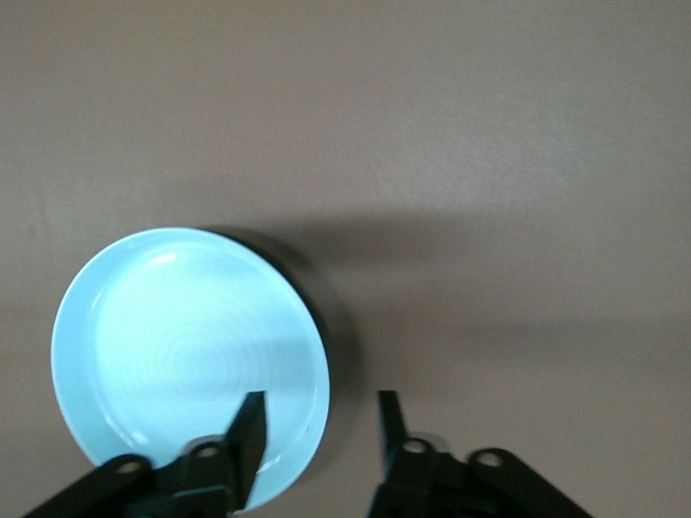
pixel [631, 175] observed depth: 217 millimetres
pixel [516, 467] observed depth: 104 millimetres
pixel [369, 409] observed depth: 258 millimetres
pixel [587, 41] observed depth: 212 millimetres
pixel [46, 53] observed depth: 263 millimetres
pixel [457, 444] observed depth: 252 millimetres
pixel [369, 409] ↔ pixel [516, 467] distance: 162 millimetres
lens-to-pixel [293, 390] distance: 260 millimetres
